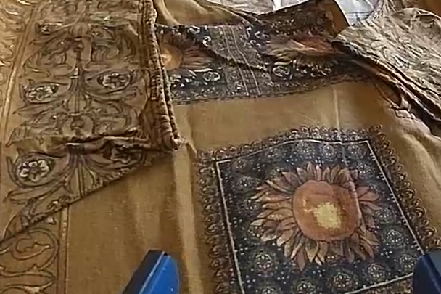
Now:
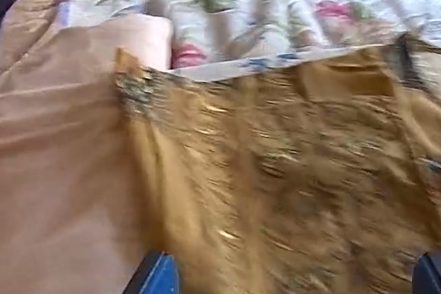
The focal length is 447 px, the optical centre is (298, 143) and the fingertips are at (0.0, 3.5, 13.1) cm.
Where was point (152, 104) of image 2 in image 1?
out of view
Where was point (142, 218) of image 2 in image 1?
out of view
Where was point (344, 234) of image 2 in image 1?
[79, 64]
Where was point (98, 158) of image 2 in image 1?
out of view
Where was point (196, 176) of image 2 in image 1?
out of view
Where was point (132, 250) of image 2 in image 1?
out of view
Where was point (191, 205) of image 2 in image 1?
out of view
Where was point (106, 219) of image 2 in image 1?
out of view
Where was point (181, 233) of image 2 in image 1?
out of view
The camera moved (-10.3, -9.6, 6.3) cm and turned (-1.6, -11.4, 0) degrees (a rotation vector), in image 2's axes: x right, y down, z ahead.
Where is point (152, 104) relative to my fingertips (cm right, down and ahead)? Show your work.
In image 1: out of view, so can't triangulate
Depth ≈ 20.7 cm
Right of the camera ≈ -7.0 cm
Down from the camera ≈ -1.9 cm
Offset = (right, down, depth) - fingertips = (-7.0, -1.9, 20.7) - (0.0, 3.5, 13.1) = (-7.0, -5.4, 7.6) cm
Between the fingers? no
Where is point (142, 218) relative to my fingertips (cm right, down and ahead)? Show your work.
In image 1: out of view, so can't triangulate
Depth ≈ 16.6 cm
Right of the camera ≈ -6.1 cm
Down from the camera ≈ 2.9 cm
Offset = (right, down, depth) - fingertips = (-6.1, 2.9, 16.6) - (0.0, 3.5, 13.1) = (-6.1, -0.6, 3.5) cm
Between the fingers? no
